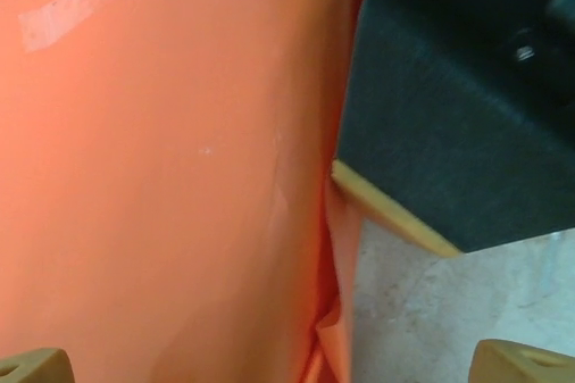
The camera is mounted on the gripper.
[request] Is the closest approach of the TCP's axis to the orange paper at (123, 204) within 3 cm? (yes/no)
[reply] no
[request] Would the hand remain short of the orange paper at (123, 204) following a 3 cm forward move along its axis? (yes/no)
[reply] yes
